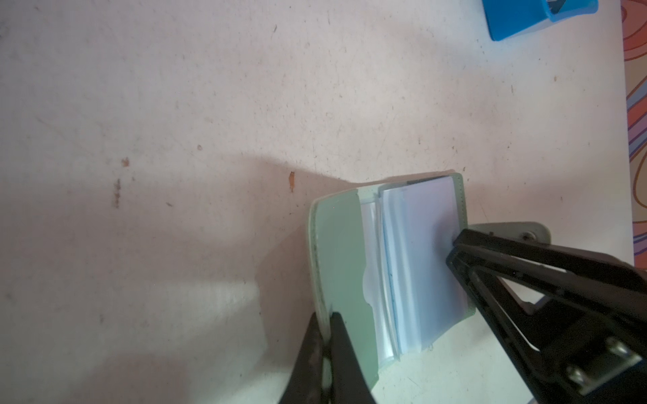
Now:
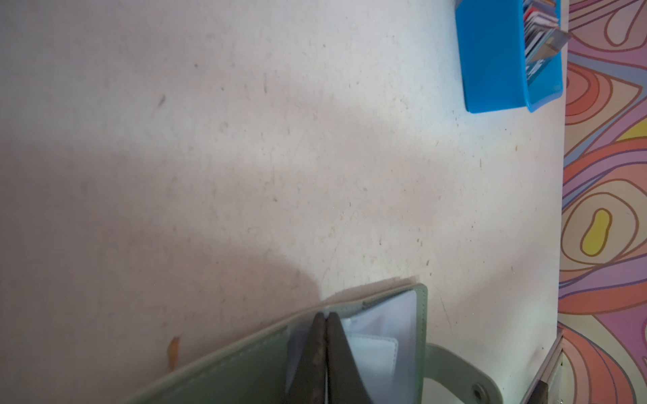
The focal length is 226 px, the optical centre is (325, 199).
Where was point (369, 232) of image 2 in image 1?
[410, 132]
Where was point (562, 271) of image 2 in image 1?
[638, 223]
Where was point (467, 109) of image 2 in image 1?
[492, 38]
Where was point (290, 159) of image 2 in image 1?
[348, 69]
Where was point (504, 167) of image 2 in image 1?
[541, 96]
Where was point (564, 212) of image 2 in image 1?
[633, 159]
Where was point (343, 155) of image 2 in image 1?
[384, 69]
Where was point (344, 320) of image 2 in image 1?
[392, 189]
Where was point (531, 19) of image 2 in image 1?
out of view
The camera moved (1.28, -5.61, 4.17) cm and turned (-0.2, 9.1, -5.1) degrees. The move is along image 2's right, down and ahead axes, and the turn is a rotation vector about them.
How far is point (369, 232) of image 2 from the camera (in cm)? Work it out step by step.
In image 1: (410, 132)
Lens distortion: small
Without the rotation = (410, 132) rotated by (0.2, -9.1, 5.1) degrees = (376, 140)
Parallax in y = 140 - 232 = -92 px
Pixels from centre = 140 - 199 = -59 px
Depth = (focal length * move down - pixels from centre * move ahead) / parallax = (226 * (-5.61) - (-59) * 4.17) / (-92) = (-1267.86 - (-246.03)) / (-92) = -1021.83 / (-92) = 11.1 cm
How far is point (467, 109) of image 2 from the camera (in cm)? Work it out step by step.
In image 1: (492, 38)
Lens distortion: small, but non-square pixels can throw off triangulation
Depth by eye ~ 18.6 cm
